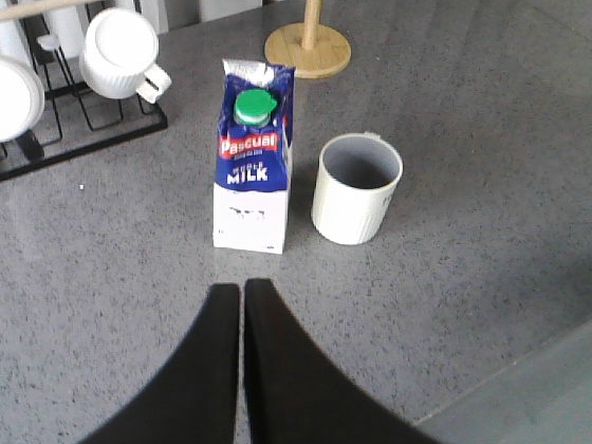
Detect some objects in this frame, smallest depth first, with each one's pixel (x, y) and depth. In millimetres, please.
- milk carton: [252, 185]; 473 mm
- white cup: [119, 52]; 560 mm
- white cup: [358, 174]; 585 mm

